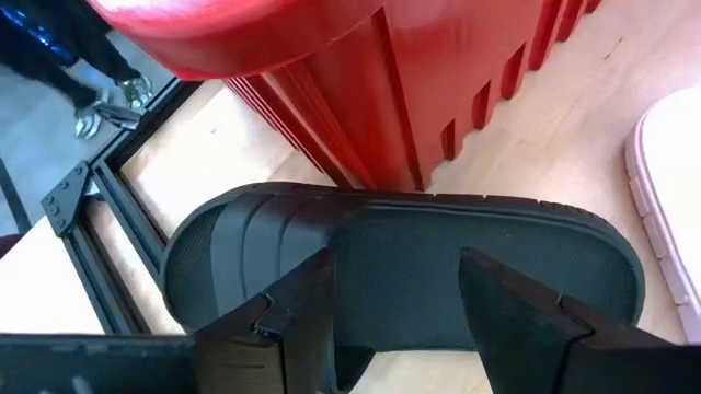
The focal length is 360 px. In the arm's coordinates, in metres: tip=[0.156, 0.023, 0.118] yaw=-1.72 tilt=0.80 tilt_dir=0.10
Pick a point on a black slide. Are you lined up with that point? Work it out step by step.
Black slide: at (395, 236)
Going straight down, the gripper lands at: (412, 298)
Offset right in the image ≈ -0.004 m
Offset up in the image ≈ 0.028 m
Image right, in the arm's axes = (cos(yaw), sin(yaw)) = (cos(-1.72), sin(-1.72)) = (-0.149, -0.989)
Image up, in the arm's axes = (-sin(yaw), cos(yaw)) = (0.989, -0.149)
Move = offset right · image right + offset up · image up = -0.004 · (-0.149, -0.989) + 0.028 · (0.989, -0.149) = (0.028, 0.000) m
New position = tip + move = (0.156, 0.023) + (0.028, 0.000) = (0.184, 0.023) m
Distance to move = √(0.028² + 0.000²) = 0.028 m
Lined up (within 0.02 m)? 0.028 ≥ 0.02, so no
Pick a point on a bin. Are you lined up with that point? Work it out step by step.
Bin: at (374, 76)
Going straight down, the gripper lands at: (412, 298)
Offset right in the image ≈ 0.000 m
Offset up in the image ≈ 0.065 m
Image right, in the arm's axes = (cos(yaw), sin(yaw)) = (cos(-1.72), sin(-1.72)) = (-0.149, -0.989)
Image up, in the arm's axes = (-sin(yaw), cos(yaw)) = (0.989, -0.149)
Move = offset right · image right + offset up · image up = 0.000 · (-0.149, -0.989) + 0.065 · (0.989, -0.149) = (0.064, -0.010) m
New position = tip + move = (0.156, 0.023) + (0.064, -0.010) = (0.220, 0.013) m
Distance to move = √(0.064² + (-0.010)²) = 0.065 m
Lined up (within 0.02 m)? 0.065 ≥ 0.02, so no
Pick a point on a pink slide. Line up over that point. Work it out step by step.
Pink slide: at (663, 153)
Going straight down, the gripper lands at: (412, 298)
Offset right in the image ≈ 0.139 m
Offset up in the image ≈ 0.075 m
Image right, in the arm's axes = (cos(yaw), sin(yaw)) = (cos(-1.72), sin(-1.72)) = (-0.149, -0.989)
Image up, in the arm's axes = (-sin(yaw), cos(yaw)) = (0.989, -0.149)
Move = offset right · image right + offset up · image up = 0.139 · (-0.149, -0.989) + 0.075 · (0.989, -0.149) = (0.053, -0.149) m
New position = tip + move = (0.156, 0.023) + (0.053, -0.149) = (0.209, -0.126) m
Distance to move = √(0.053² + (-0.149)²) = 0.158 m
Lined up before moving (within 0.02 m)? 0.158 ≥ 0.02, so no
